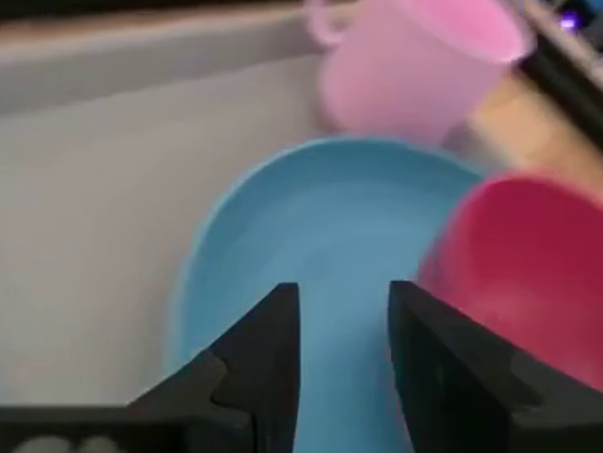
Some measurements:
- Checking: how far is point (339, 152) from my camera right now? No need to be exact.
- 26cm
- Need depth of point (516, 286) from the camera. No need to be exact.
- 23cm
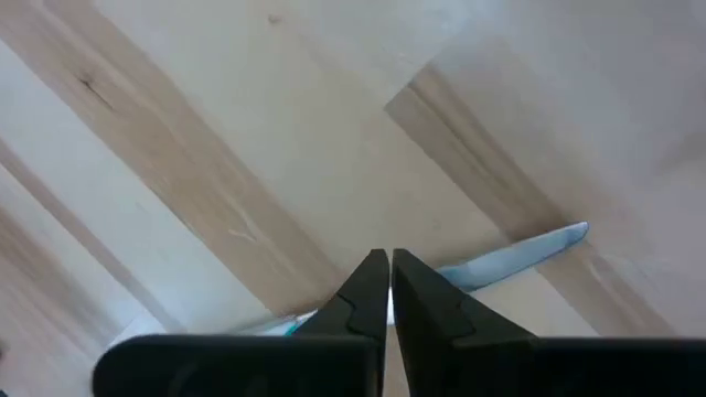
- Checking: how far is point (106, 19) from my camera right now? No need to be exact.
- 14cm
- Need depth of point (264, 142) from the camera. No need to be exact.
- 14cm
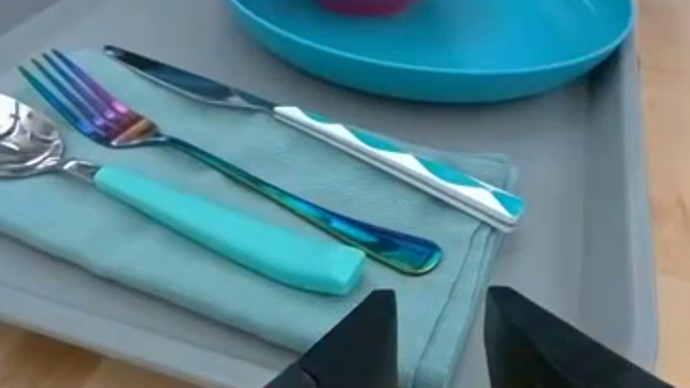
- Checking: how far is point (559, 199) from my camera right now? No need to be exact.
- 27cm
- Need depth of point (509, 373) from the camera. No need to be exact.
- 9cm
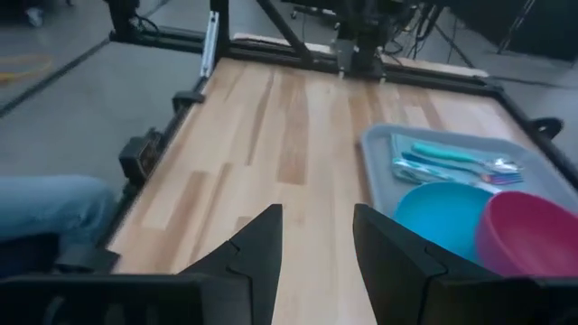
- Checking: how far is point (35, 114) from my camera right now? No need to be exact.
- 180cm
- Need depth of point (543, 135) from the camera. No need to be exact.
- 63cm
